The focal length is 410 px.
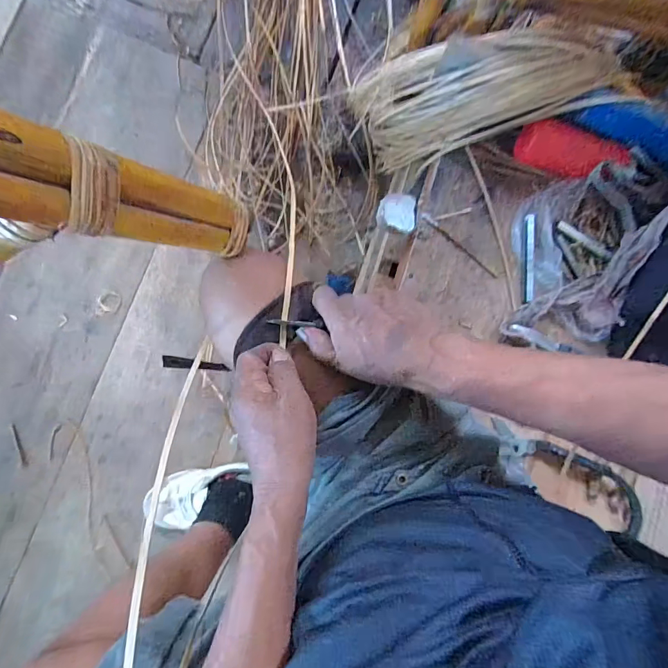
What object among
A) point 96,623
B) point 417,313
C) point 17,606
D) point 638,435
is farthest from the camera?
point 17,606

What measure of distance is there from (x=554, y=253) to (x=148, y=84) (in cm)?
81.3

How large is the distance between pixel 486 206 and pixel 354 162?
0.352m

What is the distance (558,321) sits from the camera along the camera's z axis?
0.534 meters

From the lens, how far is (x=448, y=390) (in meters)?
0.310

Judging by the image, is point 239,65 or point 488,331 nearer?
point 488,331

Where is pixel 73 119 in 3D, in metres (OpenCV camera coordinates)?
(-0.495, -0.407, 0.776)

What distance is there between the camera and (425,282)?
0.523 metres

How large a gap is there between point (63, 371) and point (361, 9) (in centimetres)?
96.4

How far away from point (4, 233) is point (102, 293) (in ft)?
1.827

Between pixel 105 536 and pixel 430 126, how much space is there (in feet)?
2.807

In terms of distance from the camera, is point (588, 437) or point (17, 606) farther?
point (17, 606)

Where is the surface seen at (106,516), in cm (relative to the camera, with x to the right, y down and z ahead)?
(-40.8, 32.7, 73.4)

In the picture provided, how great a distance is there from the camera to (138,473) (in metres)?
0.745

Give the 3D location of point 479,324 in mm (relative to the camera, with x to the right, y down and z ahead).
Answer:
(185, -12, 522)

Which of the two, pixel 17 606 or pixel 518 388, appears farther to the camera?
pixel 17 606

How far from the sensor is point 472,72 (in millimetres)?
475

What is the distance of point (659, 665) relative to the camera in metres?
0.146

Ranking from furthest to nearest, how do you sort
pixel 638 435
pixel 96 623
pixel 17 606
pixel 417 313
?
1. pixel 17 606
2. pixel 96 623
3. pixel 417 313
4. pixel 638 435

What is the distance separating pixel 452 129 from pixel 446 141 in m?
0.015

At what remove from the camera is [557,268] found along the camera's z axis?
20.50 inches

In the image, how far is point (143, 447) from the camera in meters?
0.754

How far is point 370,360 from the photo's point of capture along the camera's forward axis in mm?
328
